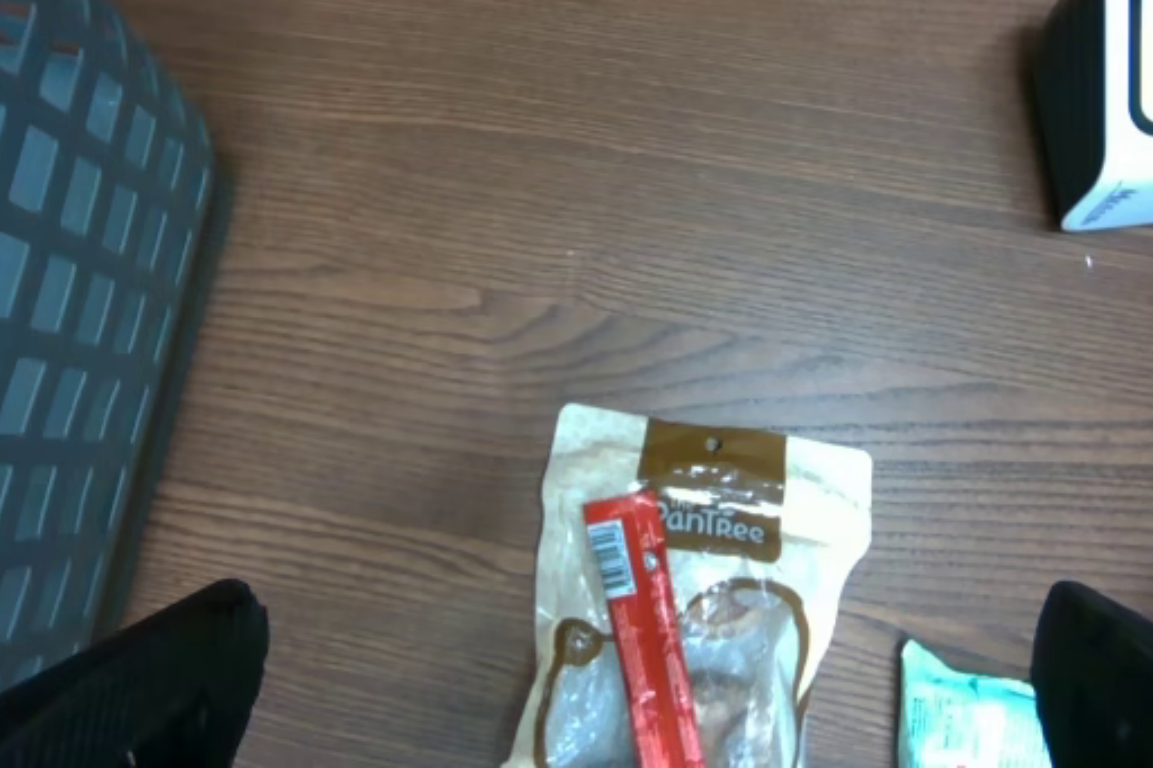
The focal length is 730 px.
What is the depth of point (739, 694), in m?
0.32
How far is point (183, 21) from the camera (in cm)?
40.1
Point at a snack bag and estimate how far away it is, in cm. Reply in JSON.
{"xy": [764, 494], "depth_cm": 34.2}
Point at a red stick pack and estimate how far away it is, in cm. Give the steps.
Pixel: (624, 539)
Endpoints: (618, 640), (680, 627)
Apparent span = sqrt((680 - 618)^2 + (640 - 627)^2) = 63 px
True span: about 2.7 cm
Depth = focal length * true span / apparent span = 730 * 2.7 / 63 = 31.3 cm
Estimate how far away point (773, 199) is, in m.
0.39
